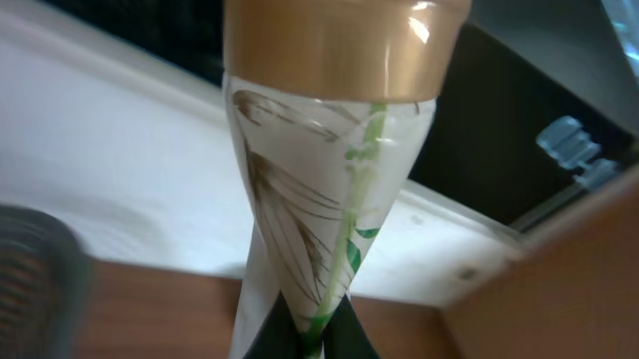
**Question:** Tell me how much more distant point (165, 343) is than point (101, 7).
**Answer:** 22.8 cm

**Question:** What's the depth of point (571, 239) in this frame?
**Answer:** 102.7 cm

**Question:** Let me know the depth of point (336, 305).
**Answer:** 8.0 cm

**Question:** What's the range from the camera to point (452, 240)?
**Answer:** 93.5 cm

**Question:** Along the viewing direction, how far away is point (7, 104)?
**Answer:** 38.2 cm

